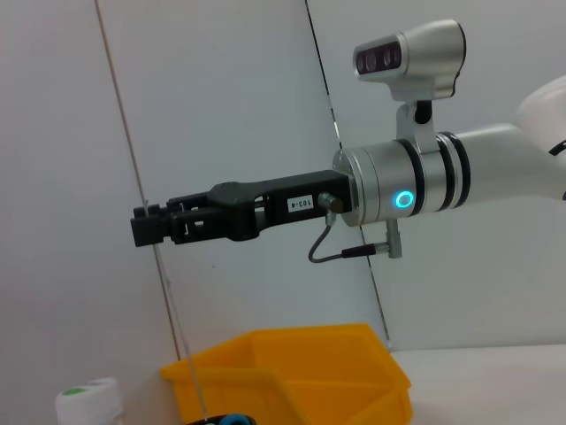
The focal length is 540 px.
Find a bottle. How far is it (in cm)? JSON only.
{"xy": [93, 403], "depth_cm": 27.6}
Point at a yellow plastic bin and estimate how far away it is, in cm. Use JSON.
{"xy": [321, 375], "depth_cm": 60.0}
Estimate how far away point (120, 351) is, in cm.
56.2
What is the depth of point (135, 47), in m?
0.65
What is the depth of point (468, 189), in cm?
39.4
